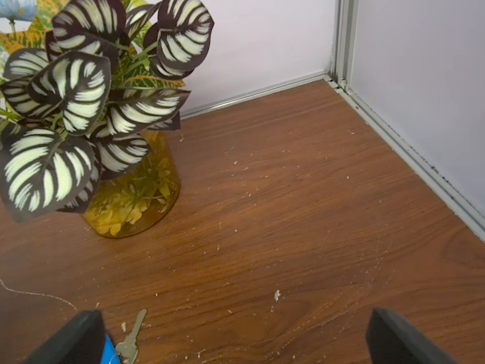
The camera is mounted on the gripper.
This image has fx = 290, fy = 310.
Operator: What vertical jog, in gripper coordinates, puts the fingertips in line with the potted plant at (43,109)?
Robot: It's 3 cm up.
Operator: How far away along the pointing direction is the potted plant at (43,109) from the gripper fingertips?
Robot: 14 cm ahead.
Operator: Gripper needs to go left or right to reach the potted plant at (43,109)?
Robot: Left.
